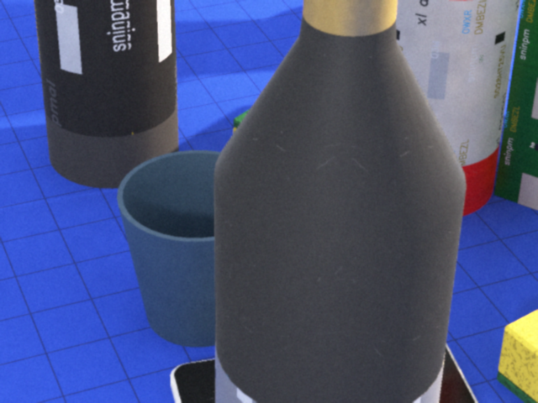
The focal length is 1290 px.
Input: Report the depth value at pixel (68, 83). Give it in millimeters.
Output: 807
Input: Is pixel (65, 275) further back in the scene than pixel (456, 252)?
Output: Yes
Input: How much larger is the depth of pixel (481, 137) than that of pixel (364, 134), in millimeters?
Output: 385
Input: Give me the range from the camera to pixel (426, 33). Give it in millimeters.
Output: 750
